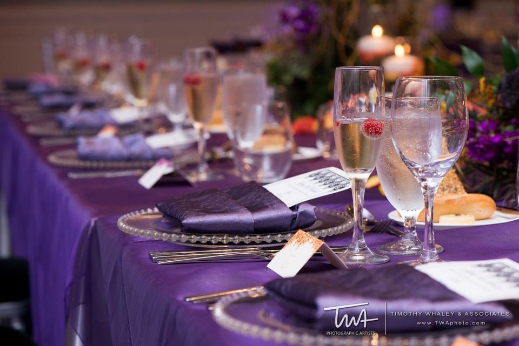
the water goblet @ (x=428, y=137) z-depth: 4.2 feet.
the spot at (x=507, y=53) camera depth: 5.6 feet.
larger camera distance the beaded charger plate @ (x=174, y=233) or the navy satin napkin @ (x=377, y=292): The beaded charger plate.
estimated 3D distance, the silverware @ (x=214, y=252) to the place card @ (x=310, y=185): 0.6 feet.
